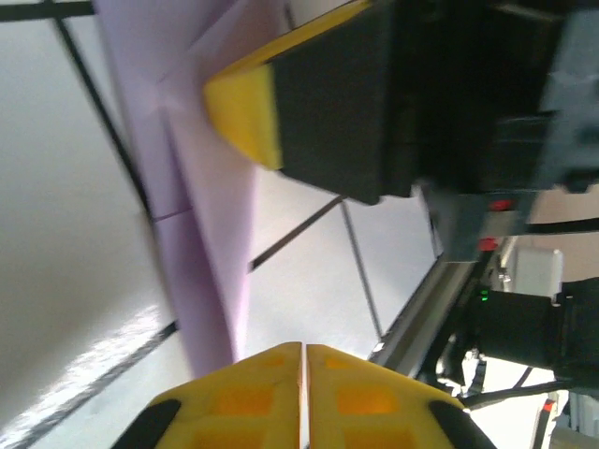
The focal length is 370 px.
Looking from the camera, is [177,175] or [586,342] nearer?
[177,175]

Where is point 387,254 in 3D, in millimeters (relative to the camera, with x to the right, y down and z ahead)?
(58, 18, 240)

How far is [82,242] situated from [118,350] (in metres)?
0.04

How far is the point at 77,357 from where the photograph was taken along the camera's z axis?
10.5cm

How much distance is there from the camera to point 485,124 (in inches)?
3.42

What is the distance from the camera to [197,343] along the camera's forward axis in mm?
135

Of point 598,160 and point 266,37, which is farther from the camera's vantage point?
point 266,37

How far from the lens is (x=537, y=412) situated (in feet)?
2.11

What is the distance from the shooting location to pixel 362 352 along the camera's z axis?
21.9 centimetres

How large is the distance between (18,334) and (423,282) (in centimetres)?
25.4

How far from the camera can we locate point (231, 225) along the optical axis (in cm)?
14.6

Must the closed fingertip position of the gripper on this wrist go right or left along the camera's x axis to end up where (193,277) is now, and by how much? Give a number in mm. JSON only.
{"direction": "left", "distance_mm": 39}

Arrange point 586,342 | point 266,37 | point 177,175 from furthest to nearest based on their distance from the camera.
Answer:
point 586,342
point 266,37
point 177,175

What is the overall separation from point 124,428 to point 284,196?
0.347 ft

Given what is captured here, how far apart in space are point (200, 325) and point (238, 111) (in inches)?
3.05

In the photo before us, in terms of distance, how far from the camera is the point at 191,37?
13.2 centimetres

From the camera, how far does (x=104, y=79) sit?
11.0cm

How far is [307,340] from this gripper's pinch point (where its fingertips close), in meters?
0.09

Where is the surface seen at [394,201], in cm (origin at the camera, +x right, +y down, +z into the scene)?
(6.4, -1.7, 24.7)

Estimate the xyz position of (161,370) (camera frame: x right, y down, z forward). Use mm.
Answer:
(-46, 49, 125)

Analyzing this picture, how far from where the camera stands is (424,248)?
0.28 m

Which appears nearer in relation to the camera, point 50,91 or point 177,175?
point 50,91

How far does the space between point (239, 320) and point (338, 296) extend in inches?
2.70

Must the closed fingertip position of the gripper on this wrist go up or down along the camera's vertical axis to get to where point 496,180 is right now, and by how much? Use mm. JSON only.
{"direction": "up", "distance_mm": 46}

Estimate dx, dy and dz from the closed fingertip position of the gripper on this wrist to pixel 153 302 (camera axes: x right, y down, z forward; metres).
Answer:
(-0.049, -0.009, 0.029)

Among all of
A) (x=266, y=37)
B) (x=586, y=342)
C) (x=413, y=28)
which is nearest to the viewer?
(x=413, y=28)

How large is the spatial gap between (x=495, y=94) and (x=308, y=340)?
135mm
